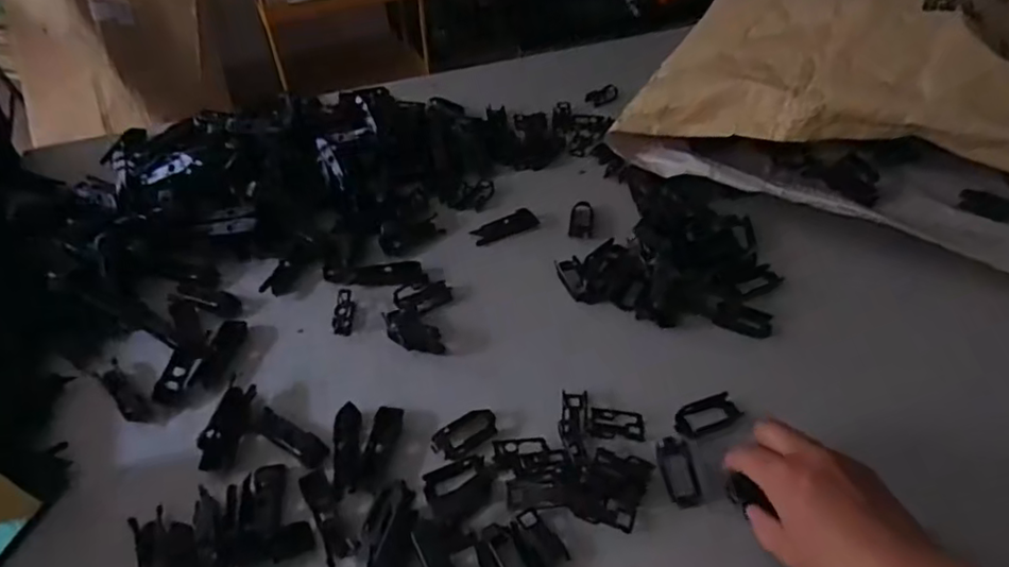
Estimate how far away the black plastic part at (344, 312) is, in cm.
54.7
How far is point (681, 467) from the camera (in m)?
0.438
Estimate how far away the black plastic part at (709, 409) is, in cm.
47.4
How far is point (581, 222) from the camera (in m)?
0.621
